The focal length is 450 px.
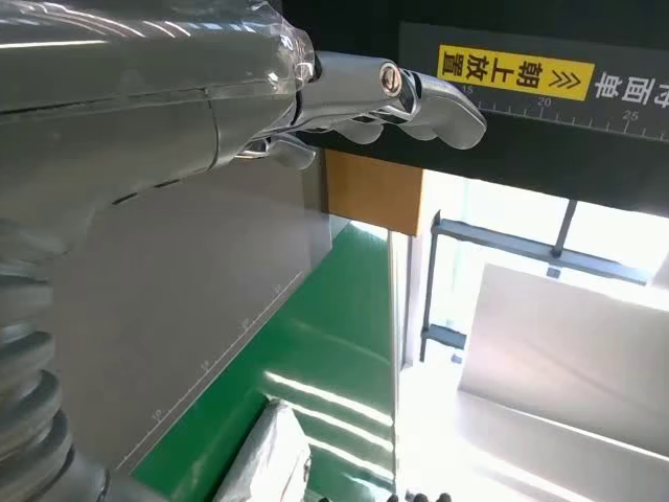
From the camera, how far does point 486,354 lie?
11.618 ft

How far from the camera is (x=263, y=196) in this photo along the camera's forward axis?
380mm

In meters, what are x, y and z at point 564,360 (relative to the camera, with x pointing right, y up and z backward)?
(1.699, -0.805, -3.187)

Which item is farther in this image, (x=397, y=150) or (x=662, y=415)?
(x=662, y=415)

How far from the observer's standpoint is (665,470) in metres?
3.290

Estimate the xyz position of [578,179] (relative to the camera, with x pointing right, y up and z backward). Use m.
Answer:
(0.161, 0.047, -0.285)

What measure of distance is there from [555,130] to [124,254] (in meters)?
0.270

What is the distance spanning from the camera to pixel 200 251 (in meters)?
0.323

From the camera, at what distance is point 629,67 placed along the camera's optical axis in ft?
0.783

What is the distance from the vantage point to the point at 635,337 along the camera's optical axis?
9.221ft

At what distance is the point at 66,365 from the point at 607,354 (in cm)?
347.5

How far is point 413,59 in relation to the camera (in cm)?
29.9

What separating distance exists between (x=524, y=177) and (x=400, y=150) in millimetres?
92

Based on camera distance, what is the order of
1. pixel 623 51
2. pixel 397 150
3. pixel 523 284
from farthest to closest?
pixel 523 284 → pixel 397 150 → pixel 623 51

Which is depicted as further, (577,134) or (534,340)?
(534,340)

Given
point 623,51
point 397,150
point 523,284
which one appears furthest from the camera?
point 523,284

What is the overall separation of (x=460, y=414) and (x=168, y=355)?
13.329ft

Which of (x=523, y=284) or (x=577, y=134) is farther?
(x=523, y=284)

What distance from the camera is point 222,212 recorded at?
0.335 metres

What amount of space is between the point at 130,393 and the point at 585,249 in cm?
340.6

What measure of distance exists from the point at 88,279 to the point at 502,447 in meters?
4.135

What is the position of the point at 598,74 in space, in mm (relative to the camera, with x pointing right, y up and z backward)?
(152, 102, -248)

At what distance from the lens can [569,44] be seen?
249 millimetres
